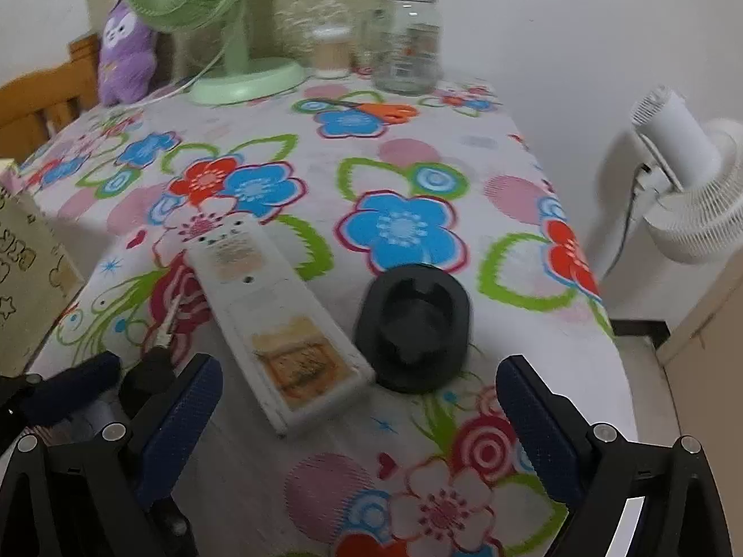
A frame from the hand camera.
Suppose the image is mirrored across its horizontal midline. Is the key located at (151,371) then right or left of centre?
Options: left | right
left

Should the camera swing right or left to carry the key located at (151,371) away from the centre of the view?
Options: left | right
right

